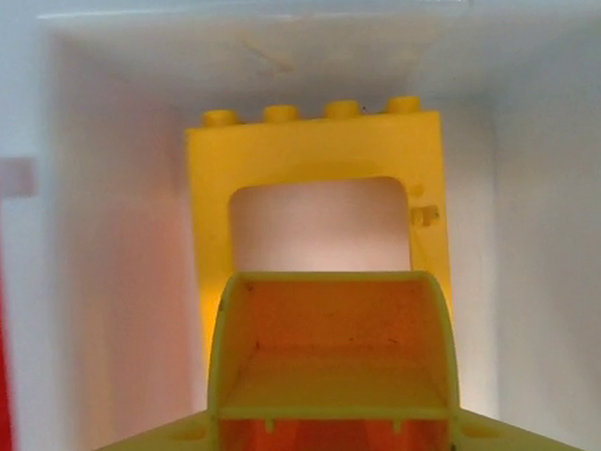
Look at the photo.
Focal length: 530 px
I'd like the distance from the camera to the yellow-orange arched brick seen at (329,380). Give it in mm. Approximately 82mm.
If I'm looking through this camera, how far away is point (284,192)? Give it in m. Maybe 0.165m.
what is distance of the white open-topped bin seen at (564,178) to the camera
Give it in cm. 11.3cm or so.
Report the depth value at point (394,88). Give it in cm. It's roughly 13.8cm from the lens.
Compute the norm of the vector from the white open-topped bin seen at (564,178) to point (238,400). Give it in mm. It's about 85mm.
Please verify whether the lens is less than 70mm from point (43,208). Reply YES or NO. NO
